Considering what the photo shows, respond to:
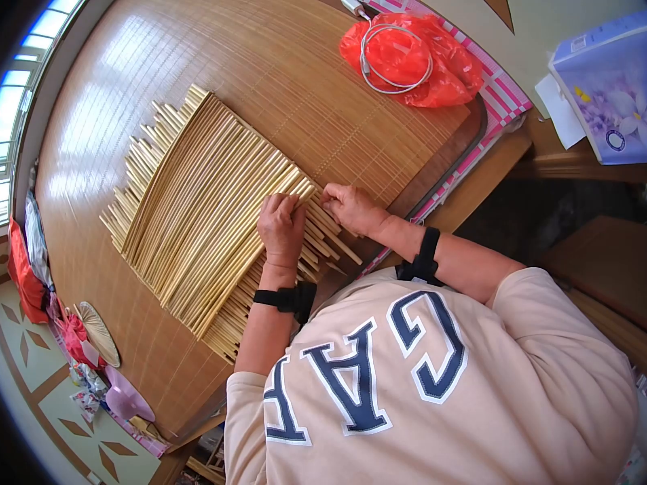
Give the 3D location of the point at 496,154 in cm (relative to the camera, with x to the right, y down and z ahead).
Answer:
(34.1, -17.7, 38.4)

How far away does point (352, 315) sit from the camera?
0.874ft

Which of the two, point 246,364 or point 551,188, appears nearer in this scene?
point 246,364

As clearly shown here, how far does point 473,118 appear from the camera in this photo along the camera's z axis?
367mm

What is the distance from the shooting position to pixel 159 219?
1.594ft

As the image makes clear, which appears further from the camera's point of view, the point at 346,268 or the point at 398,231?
the point at 346,268

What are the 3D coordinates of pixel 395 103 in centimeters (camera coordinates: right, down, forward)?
(12.5, -25.2, 38.5)

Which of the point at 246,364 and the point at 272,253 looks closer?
the point at 246,364

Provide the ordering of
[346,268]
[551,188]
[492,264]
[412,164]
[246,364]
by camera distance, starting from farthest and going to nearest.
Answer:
[551,188] → [346,268] → [412,164] → [246,364] → [492,264]

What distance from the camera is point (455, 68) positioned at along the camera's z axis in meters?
0.308

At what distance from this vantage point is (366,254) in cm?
45.6

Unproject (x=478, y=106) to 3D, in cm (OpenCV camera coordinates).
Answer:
(29.0, -26.3, 35.4)

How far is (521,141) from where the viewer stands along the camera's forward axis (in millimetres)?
364

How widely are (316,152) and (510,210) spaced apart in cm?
127.0

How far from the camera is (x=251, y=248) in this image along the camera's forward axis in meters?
0.462

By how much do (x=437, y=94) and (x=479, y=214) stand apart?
3.625ft

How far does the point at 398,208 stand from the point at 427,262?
13.4 cm

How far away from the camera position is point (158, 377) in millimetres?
663

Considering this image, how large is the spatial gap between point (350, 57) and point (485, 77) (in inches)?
10.18

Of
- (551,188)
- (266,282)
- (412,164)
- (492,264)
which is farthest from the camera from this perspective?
(551,188)

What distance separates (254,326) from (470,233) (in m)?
1.364

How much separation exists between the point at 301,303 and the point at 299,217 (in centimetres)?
13.9

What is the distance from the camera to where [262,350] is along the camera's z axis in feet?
1.013
